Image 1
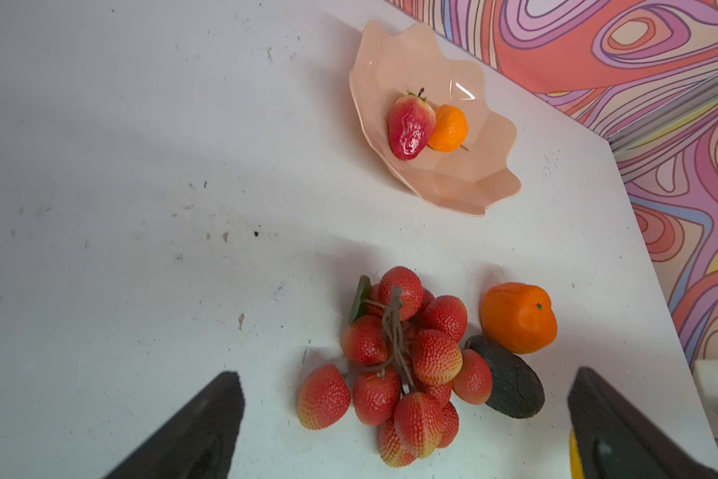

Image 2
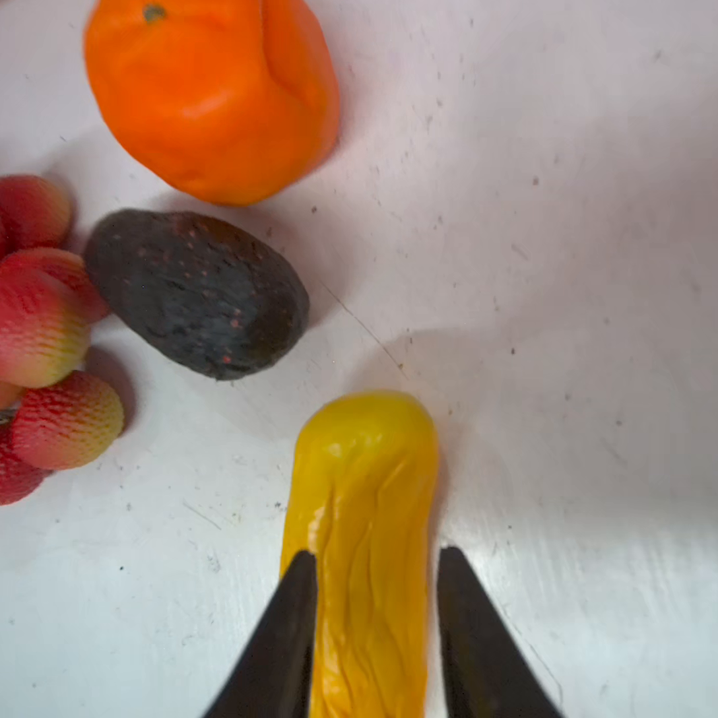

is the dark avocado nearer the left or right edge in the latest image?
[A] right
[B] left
[B]
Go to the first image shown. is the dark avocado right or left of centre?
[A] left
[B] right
[B]
